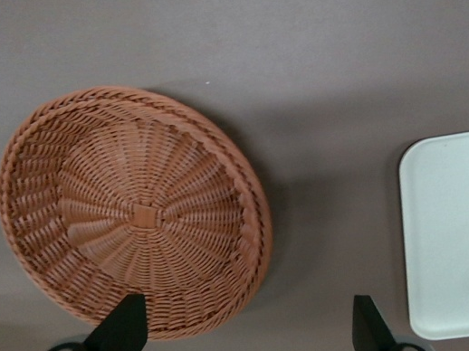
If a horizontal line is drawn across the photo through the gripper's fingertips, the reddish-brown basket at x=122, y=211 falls above it.
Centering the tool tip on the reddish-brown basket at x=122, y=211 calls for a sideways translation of 16.8 cm left.
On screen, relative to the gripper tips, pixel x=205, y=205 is higher.
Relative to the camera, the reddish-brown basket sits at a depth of 40.7 cm.
